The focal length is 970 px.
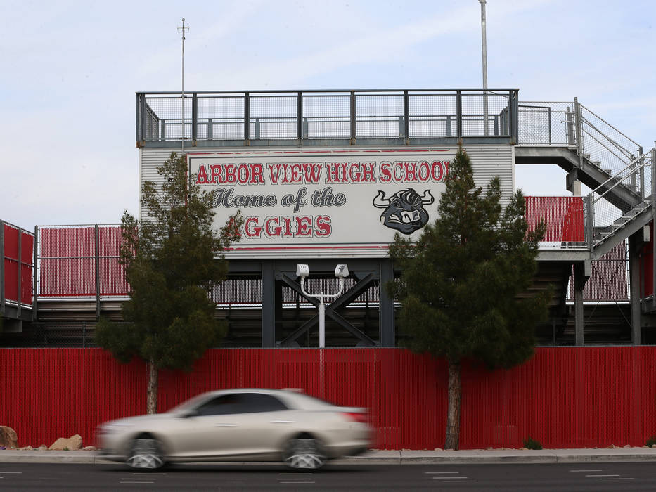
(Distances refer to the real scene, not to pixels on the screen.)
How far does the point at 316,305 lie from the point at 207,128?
629 centimetres

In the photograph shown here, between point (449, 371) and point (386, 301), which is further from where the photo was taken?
point (386, 301)

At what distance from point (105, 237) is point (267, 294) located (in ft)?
17.5

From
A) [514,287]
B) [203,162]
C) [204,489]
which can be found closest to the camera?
[204,489]

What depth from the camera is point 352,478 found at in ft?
51.2

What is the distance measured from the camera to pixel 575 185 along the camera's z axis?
2862cm

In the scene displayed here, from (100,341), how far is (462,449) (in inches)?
349

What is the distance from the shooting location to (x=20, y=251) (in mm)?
27399

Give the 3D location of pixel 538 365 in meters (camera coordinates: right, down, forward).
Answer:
(5.01, 2.83, 23.16)

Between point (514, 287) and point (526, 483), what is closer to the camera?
point (526, 483)

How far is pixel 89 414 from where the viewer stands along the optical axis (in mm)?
23273

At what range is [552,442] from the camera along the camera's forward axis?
22803 millimetres

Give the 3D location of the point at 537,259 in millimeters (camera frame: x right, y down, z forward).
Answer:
(5670, 352, 26404)

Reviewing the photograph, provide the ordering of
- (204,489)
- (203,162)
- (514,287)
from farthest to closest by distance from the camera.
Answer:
(203,162) → (514,287) → (204,489)

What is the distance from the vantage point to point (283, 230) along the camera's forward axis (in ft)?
87.6

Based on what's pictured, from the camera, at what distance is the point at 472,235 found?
22.0 meters

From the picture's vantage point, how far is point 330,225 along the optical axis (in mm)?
26723

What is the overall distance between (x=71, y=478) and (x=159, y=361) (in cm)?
670

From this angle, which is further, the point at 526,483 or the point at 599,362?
the point at 599,362

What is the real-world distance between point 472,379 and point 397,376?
1782mm

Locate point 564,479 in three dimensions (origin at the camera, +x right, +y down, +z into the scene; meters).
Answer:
(3.80, 3.75, 15.67)

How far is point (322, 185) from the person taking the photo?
87.9 feet

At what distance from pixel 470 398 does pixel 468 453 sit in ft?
7.72
